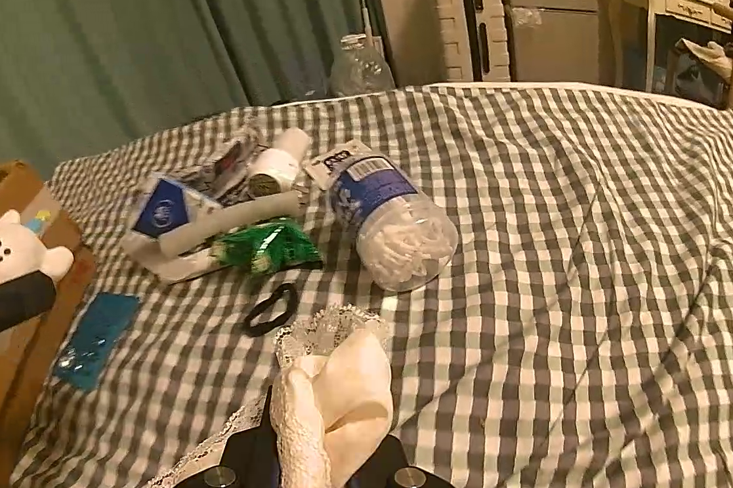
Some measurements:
When the white bottle seen at (405, 237) is pulled away from the green packet seen at (271, 246), which side of the white bottle seen at (405, 237) goes first, left or right?
[a] left
[b] right
[b] right
If x-coordinates increased from the right edge toward the left edge, would the green packet seen at (271, 246) have a higher x-coordinate than the white bottle seen at (405, 237)?
[a] yes
[b] no
[a] yes
